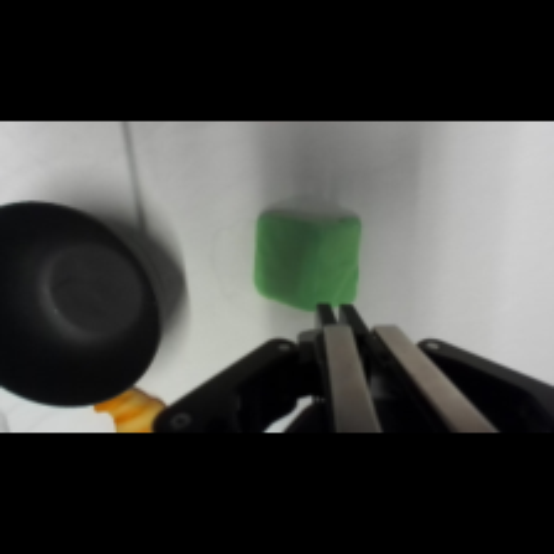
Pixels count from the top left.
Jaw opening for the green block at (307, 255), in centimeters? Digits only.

9.1

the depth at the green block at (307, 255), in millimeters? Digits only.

248

